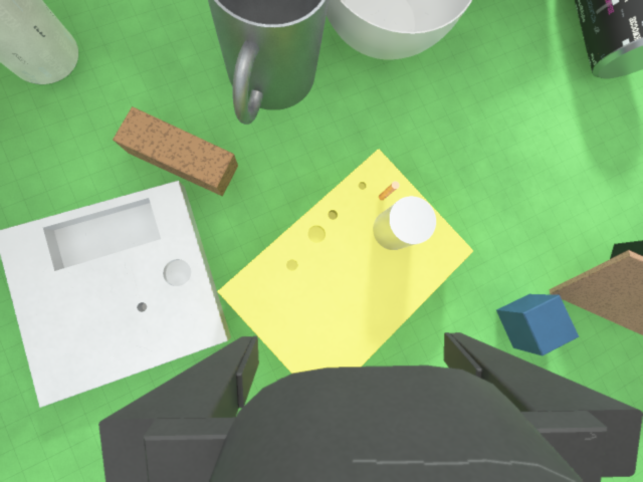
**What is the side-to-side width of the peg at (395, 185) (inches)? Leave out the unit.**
0.2

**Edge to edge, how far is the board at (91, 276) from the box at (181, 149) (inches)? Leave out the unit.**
0.2

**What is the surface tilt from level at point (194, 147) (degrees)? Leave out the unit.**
0

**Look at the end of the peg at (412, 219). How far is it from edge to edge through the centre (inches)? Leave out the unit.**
1.2

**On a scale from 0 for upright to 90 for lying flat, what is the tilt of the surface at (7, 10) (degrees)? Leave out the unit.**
0

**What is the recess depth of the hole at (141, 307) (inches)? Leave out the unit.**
0.4

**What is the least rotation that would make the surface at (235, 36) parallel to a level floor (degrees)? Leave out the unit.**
90

